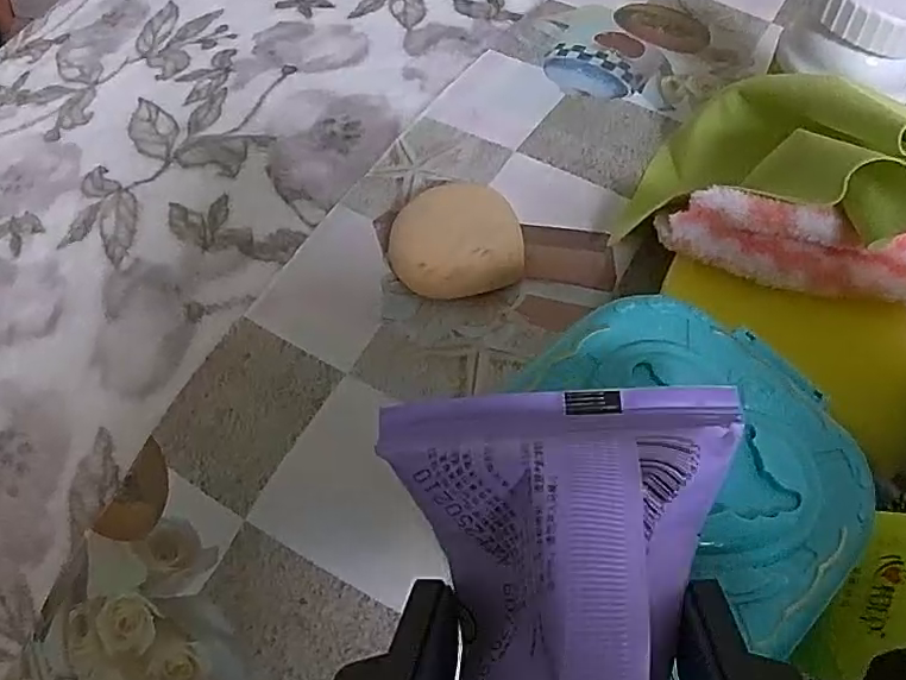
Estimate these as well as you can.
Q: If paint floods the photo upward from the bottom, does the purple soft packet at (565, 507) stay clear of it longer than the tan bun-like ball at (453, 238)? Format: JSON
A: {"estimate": "no"}
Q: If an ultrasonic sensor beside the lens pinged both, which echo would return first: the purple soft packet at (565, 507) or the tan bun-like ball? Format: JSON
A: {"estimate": "the purple soft packet"}
